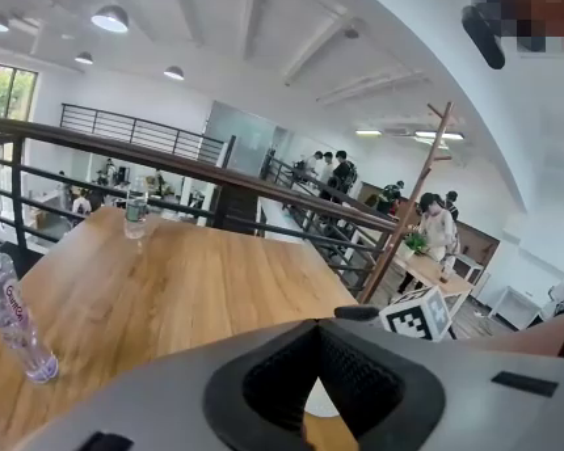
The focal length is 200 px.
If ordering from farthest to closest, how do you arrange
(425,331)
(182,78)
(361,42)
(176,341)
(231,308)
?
1. (182,78)
2. (361,42)
3. (231,308)
4. (176,341)
5. (425,331)

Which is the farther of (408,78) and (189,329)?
(408,78)

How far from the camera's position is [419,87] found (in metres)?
2.547

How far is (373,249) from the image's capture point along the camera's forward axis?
139.4 centimetres

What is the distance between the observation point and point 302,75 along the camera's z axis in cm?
438.9

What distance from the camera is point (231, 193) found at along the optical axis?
0.951 meters

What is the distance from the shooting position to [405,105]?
3.347 metres

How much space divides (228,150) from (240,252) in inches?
209.45

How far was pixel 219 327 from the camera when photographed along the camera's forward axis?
428 millimetres

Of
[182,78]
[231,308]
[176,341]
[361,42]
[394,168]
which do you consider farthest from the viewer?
[394,168]

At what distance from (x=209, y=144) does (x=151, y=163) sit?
5399 millimetres

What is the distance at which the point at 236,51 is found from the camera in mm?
4198

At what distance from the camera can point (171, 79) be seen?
4.337 meters

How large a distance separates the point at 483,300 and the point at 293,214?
4190 millimetres

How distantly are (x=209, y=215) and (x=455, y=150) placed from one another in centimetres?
499.3

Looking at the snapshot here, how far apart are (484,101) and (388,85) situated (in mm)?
2735

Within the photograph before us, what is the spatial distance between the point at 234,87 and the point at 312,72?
2.183 m

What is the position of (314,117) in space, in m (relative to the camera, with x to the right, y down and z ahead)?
(0.903, -3.337, 5.570)

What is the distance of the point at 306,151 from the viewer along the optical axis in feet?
18.321

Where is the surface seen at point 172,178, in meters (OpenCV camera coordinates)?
(-3.127, -1.292, 5.357)

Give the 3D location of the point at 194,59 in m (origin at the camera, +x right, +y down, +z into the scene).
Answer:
(-2.445, -4.268, 4.189)

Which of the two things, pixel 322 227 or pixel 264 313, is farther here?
pixel 322 227

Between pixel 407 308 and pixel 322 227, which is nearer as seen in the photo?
pixel 407 308
